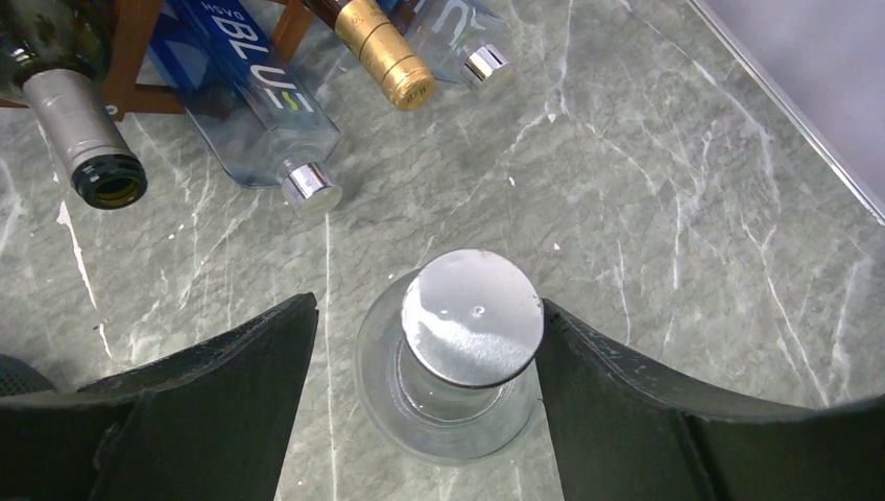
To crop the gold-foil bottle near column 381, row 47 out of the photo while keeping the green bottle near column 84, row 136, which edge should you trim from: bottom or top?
top
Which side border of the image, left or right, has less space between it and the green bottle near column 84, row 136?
left
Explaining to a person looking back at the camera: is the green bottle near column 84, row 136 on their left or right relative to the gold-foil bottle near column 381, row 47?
right
